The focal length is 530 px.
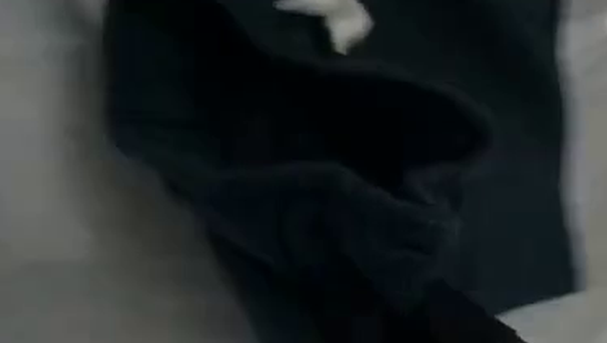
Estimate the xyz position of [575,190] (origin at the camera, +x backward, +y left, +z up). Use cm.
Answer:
(-31.0, -16.8, -1.1)

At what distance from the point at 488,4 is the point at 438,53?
3.2 centimetres

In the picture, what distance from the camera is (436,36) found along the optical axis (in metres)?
0.23

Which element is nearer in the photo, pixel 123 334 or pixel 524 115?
pixel 123 334

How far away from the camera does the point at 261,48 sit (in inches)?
6.50

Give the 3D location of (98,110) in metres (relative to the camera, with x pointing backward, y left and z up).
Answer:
(-0.163, 0.060, 0.018)

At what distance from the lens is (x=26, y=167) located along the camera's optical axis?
0.15 metres

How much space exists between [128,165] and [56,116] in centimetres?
2.3

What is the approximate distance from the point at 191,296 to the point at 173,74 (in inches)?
2.76

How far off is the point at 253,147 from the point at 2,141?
6.7 cm

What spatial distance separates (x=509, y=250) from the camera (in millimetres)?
240

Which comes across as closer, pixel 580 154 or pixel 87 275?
pixel 87 275

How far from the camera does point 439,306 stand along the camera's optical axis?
0.267 feet

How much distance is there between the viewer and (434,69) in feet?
0.74

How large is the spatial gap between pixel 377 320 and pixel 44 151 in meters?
0.12

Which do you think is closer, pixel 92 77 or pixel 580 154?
pixel 92 77

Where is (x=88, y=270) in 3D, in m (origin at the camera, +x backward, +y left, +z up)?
(-0.157, 0.061, -0.029)

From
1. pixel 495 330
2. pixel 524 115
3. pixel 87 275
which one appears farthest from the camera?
pixel 524 115

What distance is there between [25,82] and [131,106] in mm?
28

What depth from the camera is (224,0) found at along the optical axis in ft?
0.53

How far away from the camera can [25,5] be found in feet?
0.51

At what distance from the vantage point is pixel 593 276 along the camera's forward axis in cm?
31.4

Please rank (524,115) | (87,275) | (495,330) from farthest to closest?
(524,115)
(87,275)
(495,330)
